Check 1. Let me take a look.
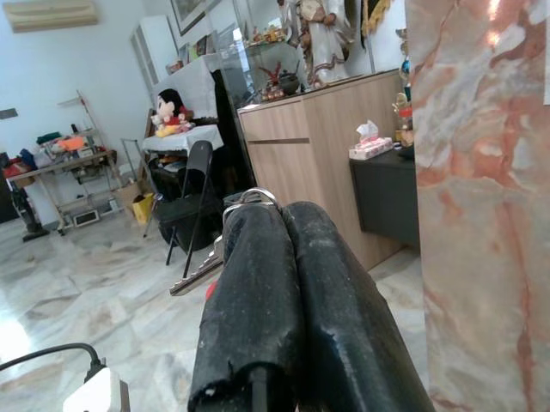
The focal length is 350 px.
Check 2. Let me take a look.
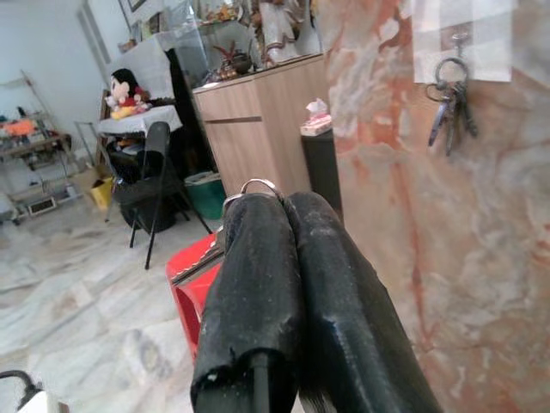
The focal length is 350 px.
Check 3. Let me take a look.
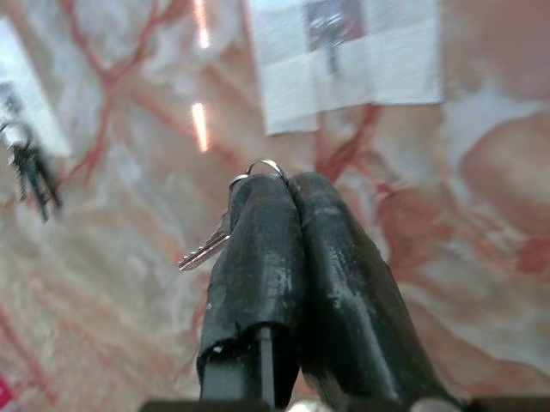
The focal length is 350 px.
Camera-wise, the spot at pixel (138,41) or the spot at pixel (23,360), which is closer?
spot at pixel (138,41)
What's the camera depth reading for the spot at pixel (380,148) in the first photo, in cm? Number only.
136.3
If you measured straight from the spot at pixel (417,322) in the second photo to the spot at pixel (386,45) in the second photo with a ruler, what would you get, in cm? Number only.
44.1
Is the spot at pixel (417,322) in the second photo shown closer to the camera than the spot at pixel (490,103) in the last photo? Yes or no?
no
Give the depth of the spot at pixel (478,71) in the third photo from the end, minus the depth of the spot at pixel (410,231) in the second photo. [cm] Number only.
-14.8
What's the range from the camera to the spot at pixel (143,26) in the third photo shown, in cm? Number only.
22.9
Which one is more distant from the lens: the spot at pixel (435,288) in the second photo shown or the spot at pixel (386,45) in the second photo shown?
spot at pixel (435,288) in the second photo shown
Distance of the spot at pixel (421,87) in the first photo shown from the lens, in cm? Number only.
43.4
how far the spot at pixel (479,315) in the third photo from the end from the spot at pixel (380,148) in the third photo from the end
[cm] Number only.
97.0
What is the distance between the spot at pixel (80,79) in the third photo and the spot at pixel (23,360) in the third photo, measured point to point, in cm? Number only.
56.1
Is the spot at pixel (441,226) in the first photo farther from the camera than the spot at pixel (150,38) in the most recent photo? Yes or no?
yes
